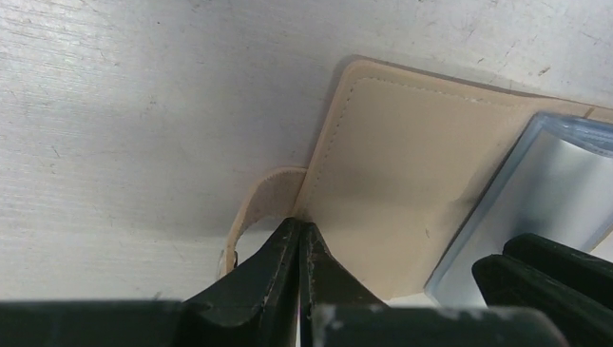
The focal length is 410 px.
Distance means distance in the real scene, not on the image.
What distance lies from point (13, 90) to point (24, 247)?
0.184ft

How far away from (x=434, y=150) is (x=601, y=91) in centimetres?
6.7

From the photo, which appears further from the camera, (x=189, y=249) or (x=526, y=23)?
(x=189, y=249)

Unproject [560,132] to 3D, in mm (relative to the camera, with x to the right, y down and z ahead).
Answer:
(91, -15, 144)

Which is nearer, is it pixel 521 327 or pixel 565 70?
pixel 521 327

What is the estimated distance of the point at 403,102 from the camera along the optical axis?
12.9 centimetres

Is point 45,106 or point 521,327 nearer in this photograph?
point 521,327

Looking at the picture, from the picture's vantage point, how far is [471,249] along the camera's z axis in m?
0.17

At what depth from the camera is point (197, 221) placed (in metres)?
0.14

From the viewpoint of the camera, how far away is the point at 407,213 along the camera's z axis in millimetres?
159

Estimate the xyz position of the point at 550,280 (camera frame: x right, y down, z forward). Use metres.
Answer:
(0.076, 0.033, 0.124)

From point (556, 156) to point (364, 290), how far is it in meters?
0.10

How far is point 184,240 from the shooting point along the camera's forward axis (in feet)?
0.48

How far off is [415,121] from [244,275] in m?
0.08

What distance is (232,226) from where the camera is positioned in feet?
0.48

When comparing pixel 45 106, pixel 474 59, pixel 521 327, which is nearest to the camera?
pixel 521 327

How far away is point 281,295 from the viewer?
8.6 centimetres

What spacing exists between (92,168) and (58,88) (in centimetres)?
2.6

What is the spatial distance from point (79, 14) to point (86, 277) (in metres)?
0.09

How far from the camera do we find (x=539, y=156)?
148 mm

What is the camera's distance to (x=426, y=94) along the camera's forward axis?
0.425ft

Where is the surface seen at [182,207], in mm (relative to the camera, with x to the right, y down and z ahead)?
(-41, 11, 137)

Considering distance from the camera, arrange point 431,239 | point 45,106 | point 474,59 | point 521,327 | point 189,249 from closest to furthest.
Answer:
point 521,327, point 45,106, point 474,59, point 189,249, point 431,239
